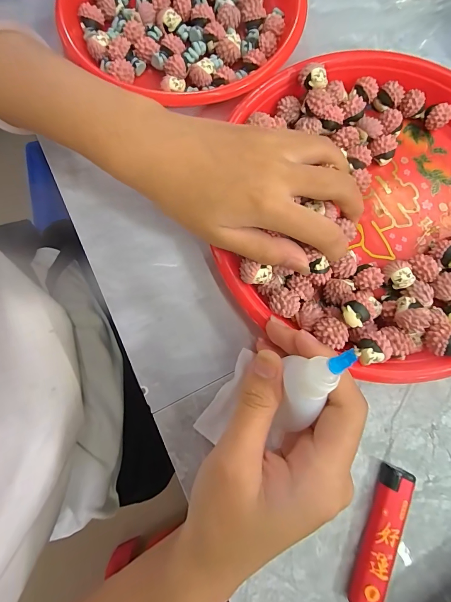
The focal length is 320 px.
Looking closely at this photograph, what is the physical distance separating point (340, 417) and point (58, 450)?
22.4 cm

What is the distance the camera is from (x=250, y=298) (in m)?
0.20

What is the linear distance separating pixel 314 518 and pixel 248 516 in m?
0.03

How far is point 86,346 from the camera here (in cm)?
34.8

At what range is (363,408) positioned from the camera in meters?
0.15

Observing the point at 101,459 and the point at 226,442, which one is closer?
the point at 226,442

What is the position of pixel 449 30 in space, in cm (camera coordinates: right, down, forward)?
(20.3, -24.7, 24.8)

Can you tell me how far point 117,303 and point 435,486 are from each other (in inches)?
9.62

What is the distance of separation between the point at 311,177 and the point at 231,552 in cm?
18.5

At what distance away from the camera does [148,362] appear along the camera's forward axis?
0.23m

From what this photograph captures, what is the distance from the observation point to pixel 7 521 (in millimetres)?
225

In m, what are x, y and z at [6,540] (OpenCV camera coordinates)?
(-0.137, 0.144, 0.224)

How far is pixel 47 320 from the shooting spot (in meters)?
0.30

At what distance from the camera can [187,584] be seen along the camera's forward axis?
17.4cm

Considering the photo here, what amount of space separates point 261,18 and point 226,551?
354 mm

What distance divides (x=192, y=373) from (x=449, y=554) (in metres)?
0.19

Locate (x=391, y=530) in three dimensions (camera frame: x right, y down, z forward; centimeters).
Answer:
(9.9, 13.1, 21.2)

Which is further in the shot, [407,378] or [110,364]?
[110,364]

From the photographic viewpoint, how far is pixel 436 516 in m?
0.22

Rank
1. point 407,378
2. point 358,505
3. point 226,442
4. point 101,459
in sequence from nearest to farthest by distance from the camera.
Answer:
point 226,442
point 407,378
point 358,505
point 101,459

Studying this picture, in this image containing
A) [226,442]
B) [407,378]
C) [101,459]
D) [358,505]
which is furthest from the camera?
[101,459]

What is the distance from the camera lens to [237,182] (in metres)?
0.16

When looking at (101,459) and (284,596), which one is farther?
(101,459)
